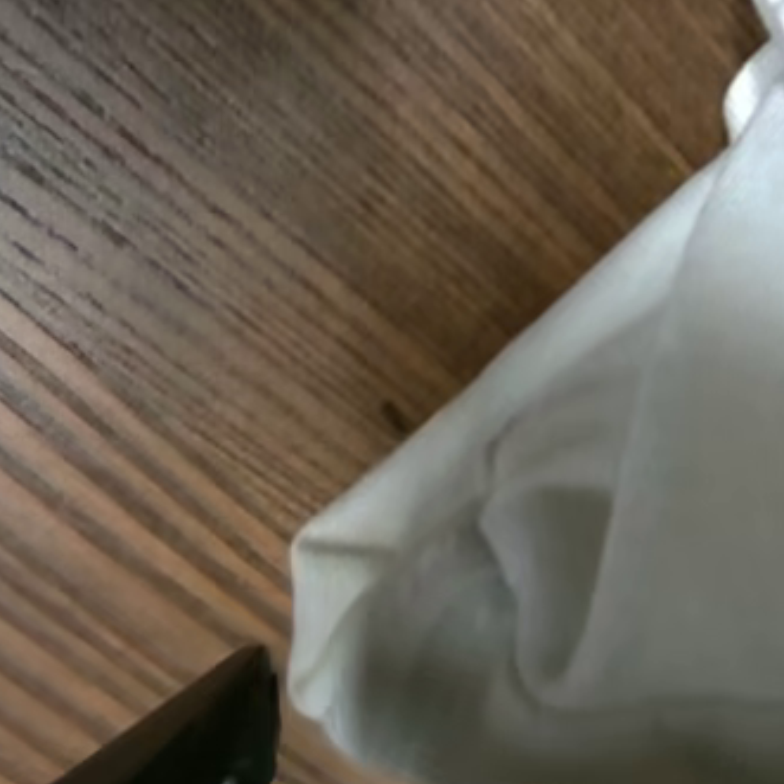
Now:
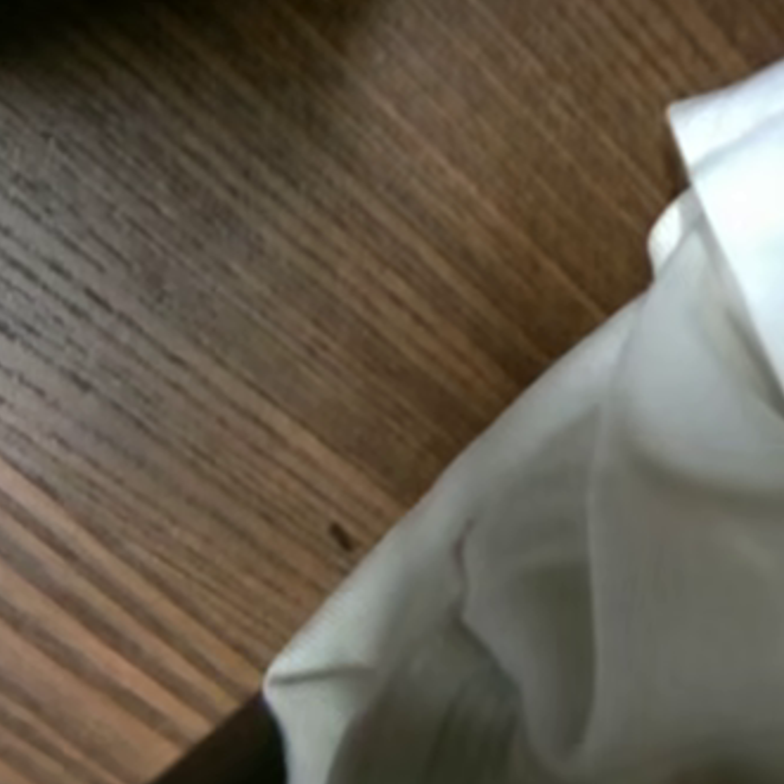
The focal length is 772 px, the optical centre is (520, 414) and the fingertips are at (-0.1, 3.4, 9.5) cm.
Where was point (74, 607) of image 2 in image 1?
[111, 486]
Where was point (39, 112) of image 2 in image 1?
out of view
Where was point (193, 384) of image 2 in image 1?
[236, 241]
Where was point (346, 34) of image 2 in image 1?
out of view
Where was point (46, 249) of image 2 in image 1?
[74, 80]
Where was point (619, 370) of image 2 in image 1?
[694, 238]
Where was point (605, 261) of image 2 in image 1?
[694, 106]
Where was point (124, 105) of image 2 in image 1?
out of view
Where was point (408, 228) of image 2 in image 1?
[476, 62]
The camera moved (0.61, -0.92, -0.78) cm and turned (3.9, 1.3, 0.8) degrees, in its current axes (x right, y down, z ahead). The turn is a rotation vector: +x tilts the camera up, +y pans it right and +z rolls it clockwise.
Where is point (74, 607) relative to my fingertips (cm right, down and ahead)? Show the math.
Match in image 1: (111, 486)
Lens distortion: small
With the camera's turn undone = (111, 486) rotated by (-3.9, -1.3, -0.8) degrees = (86, 547)
Shift in y = 547 - 607 = -60 px
Pixels from centre = 547 - 414 = 133 px
Depth = (focal length * move down - pixels from centre * move ahead) / shift = (772 * (-0.92) - 133 * (-0.78)) / (-60) = (-710.24 - (-103.74)) / (-60) = -606.5 / (-60) = 10.1 cm
Right of the camera = (x - centre x) * depth / focal length = (74 - 520) * 10.1 / 772 = -5.8 cm
Down from the camera = (y - centre y) * depth / focal length = (607 - 414) * 10.1 / 772 = 2.5 cm
From the fingertips = (right, down, depth) - fingertips = (-5.8, 2.5, 10.1) - (-0.1, 3.4, 9.5) = (-5.7, -0.9, 0.6) cm
Between the fingers? no
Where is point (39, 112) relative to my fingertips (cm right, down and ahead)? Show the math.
Match in image 1: out of view, so can't triangulate
Depth by eye: about 8.1 cm
Right of the camera = (x - centre x) * depth / focal length = (39 - 520) * 8.1 / 772 = -5.0 cm
Down from the camera = (y - centre y) * depth / focal length = (112 - 414) * 8.1 / 772 = -3.2 cm
From the fingertips = (right, down, depth) - fingertips = (-5.0, -3.2, 8.1) - (-0.1, 3.4, 9.5) = (-4.9, -6.6, -1.4) cm
Between the fingers? no
